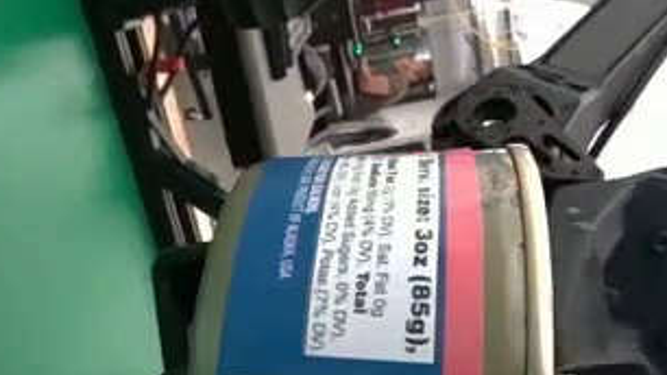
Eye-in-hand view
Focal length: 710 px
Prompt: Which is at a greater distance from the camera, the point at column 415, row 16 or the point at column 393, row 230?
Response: the point at column 415, row 16

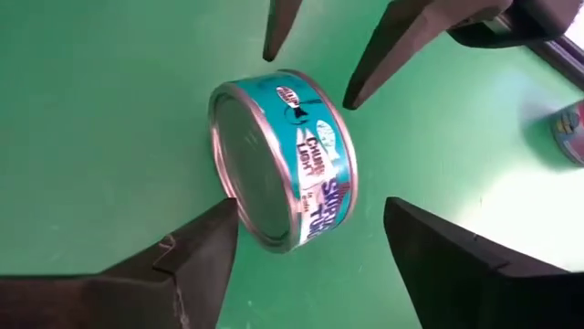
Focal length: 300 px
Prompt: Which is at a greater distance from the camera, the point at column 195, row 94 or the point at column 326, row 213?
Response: the point at column 195, row 94

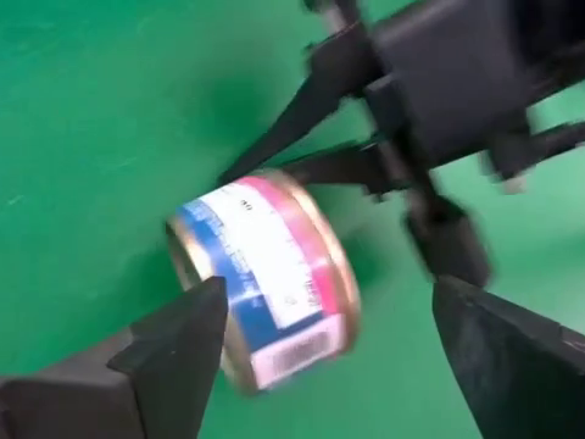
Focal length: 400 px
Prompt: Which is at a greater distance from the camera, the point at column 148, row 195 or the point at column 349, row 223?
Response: the point at column 349, row 223

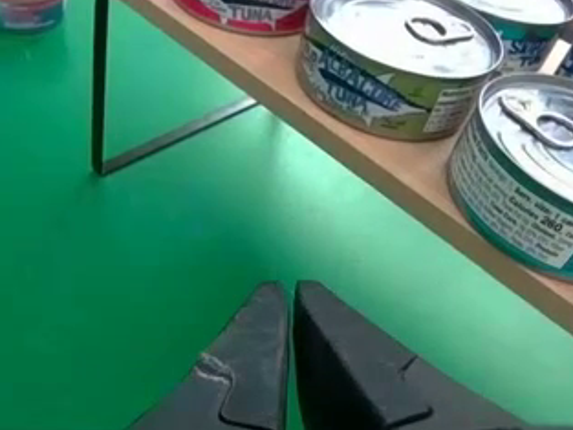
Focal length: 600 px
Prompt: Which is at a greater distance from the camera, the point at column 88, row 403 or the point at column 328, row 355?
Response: the point at column 88, row 403

